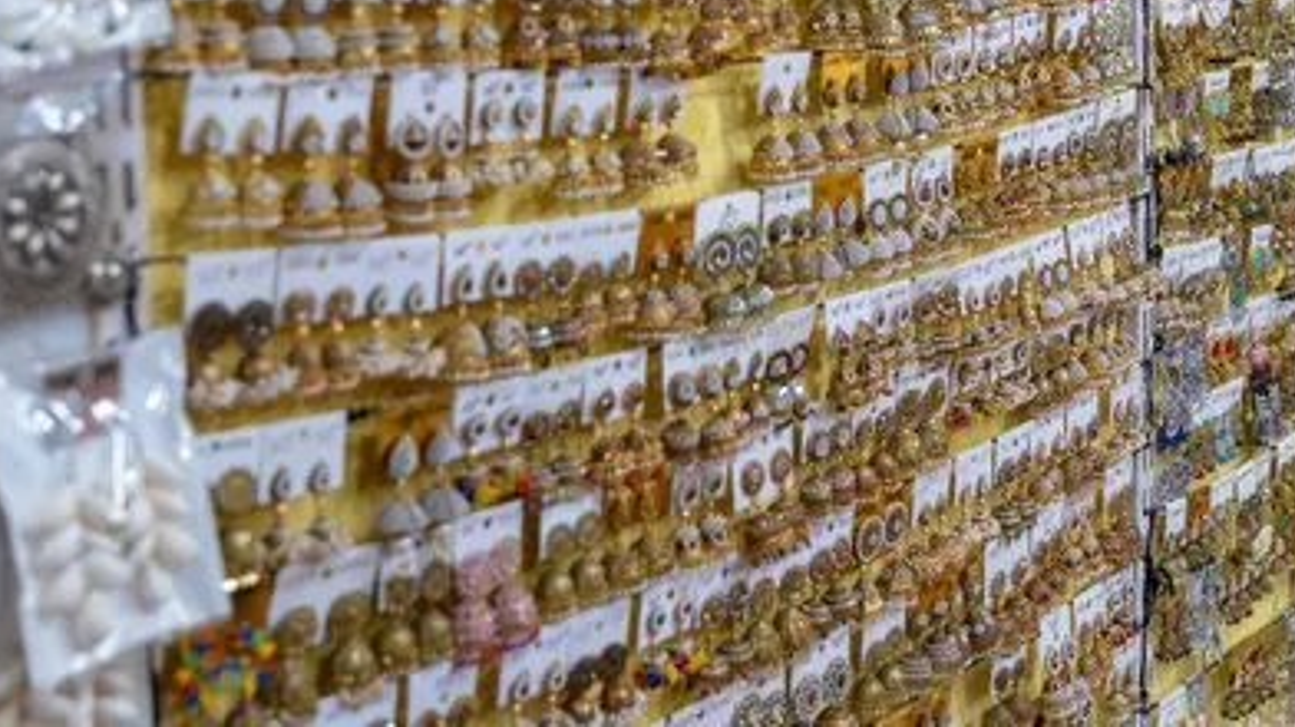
Where along the depth axis is the white plastic wrapper near [104, 507], counting from the camera?
Answer: 1.24 m.
Is the spot at pixel [398, 536] at less than 0.8 m from the camera? True or false?
Answer: False.
Please identify which of the spot at pixel [698, 477] and the spot at pixel [77, 431] is nearest the camera.
Answer: The spot at pixel [77, 431].
Guess how far the spot at pixel [764, 120] is from the lens.
Answer: 1.62 m.
